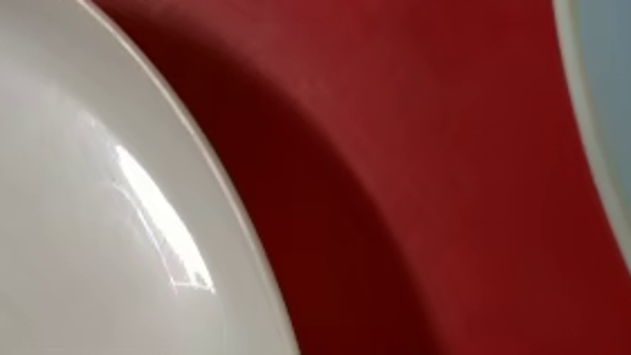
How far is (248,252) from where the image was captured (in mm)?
96

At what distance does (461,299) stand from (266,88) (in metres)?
0.042

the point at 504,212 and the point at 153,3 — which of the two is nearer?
the point at 504,212

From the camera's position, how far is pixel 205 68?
114 millimetres

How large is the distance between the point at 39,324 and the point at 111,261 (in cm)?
1.7

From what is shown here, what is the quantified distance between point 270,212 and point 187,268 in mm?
15

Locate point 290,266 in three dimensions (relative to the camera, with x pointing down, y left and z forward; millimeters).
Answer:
(13, 4, 106)

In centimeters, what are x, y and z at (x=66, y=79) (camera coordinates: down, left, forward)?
(-1.4, 3.7, 11.0)

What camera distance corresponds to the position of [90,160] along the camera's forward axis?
4.29 inches

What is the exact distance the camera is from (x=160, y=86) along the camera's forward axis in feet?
0.314

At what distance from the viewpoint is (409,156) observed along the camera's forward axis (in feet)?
0.337

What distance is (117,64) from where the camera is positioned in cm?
10.2

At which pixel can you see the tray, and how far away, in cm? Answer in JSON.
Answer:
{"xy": [394, 115], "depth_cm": 10.4}

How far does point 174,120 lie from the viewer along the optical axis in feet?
0.322

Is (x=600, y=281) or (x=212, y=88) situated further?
(x=212, y=88)

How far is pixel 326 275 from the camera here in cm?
10.4

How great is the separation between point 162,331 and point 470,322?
44mm

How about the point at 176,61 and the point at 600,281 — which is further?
the point at 176,61
